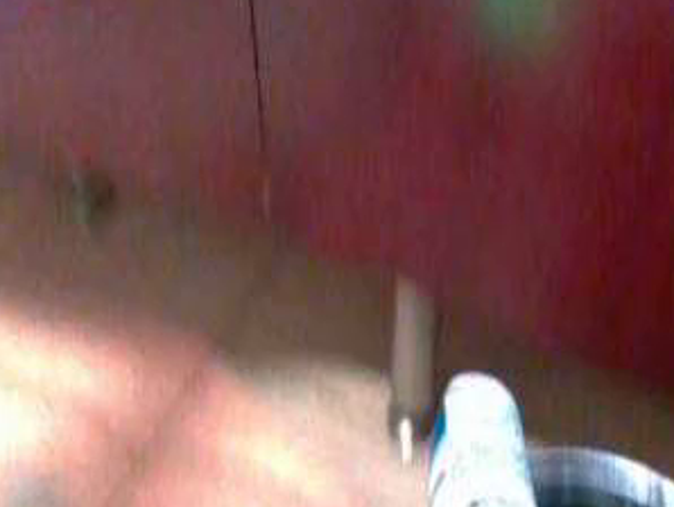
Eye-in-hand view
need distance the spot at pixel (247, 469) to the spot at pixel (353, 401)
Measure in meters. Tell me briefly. It comes to 0.136 m.
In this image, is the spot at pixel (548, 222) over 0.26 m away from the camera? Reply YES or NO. YES
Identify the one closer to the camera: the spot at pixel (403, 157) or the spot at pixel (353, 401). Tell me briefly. That would be the spot at pixel (403, 157).
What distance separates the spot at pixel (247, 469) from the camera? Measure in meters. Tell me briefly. Maybe 0.851 m.
